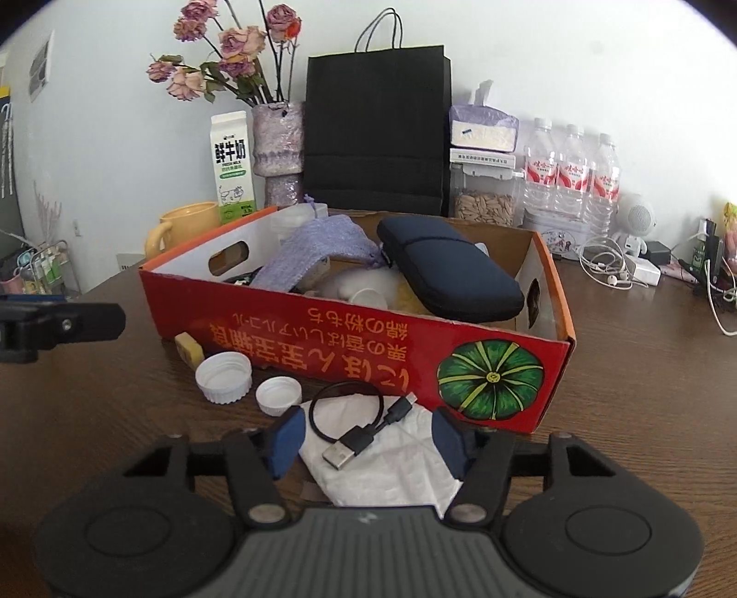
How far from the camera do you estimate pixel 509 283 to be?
0.664 ft

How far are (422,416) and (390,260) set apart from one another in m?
0.125

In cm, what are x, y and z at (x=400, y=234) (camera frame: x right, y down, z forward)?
(2.3, -7.3, 24.8)

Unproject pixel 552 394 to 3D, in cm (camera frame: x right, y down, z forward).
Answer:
(10.4, 3.5, 17.3)

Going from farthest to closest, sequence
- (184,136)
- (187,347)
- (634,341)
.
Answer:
(184,136) > (634,341) > (187,347)

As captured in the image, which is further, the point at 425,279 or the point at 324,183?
the point at 324,183

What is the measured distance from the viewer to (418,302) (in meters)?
0.237

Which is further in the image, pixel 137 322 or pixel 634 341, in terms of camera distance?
pixel 137 322

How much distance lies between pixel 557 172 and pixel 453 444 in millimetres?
587

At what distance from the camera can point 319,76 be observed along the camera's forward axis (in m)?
0.478

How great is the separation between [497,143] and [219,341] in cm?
46.1

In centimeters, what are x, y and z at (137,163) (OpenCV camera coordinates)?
(-75.1, -54.7, 82.1)

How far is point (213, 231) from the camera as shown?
0.329 metres

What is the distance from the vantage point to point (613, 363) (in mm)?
251

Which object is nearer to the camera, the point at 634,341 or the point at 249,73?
the point at 634,341

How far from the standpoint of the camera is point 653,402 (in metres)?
0.204

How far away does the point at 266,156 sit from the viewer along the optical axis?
1.861ft

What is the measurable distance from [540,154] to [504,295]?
46.9cm

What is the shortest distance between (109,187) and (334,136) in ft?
3.304

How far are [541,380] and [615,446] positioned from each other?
87 millimetres

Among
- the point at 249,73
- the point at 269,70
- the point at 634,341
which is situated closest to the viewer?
the point at 634,341

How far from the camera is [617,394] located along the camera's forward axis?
0.217 meters

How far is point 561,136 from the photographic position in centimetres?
46.4
